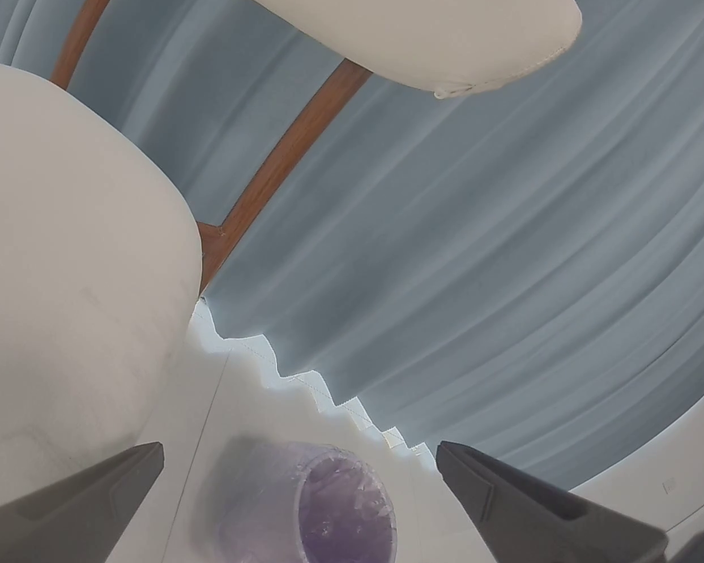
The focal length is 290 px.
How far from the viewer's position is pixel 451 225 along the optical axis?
0.582m

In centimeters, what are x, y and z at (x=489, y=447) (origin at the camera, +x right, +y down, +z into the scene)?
(59.0, 66.2, 107.2)

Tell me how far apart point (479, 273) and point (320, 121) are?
22.59 inches

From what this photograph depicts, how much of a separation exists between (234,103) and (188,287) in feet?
1.524

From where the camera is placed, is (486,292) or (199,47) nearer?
(199,47)

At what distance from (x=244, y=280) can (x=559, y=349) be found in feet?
3.051

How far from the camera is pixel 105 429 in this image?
7.8 centimetres

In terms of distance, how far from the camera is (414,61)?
6.62 inches

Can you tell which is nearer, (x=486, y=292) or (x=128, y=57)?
(x=128, y=57)

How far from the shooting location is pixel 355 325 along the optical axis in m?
0.653

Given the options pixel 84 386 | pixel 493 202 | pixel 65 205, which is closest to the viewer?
pixel 84 386

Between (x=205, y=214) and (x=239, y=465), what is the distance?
526mm

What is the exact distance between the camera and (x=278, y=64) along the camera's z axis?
0.445 meters

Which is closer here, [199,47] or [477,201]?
[199,47]

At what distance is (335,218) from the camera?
52.9 cm

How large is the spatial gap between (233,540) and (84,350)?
0.447 meters

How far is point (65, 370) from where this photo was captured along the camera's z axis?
0.240 feet

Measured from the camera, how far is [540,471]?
3.901 feet

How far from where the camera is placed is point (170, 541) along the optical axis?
30.2 cm

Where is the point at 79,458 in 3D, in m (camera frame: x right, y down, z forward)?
(-0.091, 0.061, 0.062)

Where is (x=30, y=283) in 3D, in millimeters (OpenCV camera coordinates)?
(-133, -2, 77)

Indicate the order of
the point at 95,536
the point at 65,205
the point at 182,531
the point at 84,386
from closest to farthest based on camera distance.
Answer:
the point at 95,536
the point at 84,386
the point at 65,205
the point at 182,531

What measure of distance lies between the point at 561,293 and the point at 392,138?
1.984ft
